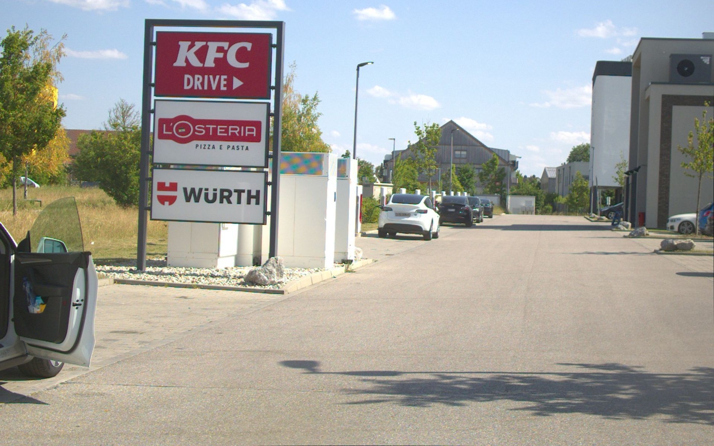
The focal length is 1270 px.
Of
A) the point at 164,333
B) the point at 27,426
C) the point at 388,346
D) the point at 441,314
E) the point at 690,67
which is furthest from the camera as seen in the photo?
the point at 690,67

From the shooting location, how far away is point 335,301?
18.6 meters

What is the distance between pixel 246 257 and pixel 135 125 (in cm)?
3390

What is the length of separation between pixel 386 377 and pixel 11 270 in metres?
3.20

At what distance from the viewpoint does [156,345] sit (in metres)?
13.1

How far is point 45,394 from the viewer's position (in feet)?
32.2

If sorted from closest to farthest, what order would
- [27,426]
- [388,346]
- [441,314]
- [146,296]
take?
1. [27,426]
2. [388,346]
3. [441,314]
4. [146,296]

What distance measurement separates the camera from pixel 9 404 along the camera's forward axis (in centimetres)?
933

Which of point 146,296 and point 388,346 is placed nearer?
point 388,346

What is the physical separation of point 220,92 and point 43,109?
17377 mm

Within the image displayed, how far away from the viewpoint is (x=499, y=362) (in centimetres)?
1186

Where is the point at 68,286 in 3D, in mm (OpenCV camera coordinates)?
(-2103, 499, 9370)

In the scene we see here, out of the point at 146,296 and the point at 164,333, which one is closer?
the point at 164,333

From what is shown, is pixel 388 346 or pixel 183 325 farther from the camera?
pixel 183 325

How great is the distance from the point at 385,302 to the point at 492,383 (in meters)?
8.11

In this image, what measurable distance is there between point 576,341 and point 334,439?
6235 millimetres

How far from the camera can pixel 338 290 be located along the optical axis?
20494 millimetres

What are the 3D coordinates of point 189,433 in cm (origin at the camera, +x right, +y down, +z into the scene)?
(-107, 139, 827)

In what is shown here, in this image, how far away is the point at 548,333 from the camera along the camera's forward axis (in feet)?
47.6

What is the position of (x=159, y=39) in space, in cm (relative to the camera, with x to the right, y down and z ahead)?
(-332, -303, 2170)

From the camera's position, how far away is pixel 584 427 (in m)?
8.66

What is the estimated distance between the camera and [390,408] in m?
9.36

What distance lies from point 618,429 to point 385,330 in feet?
20.9
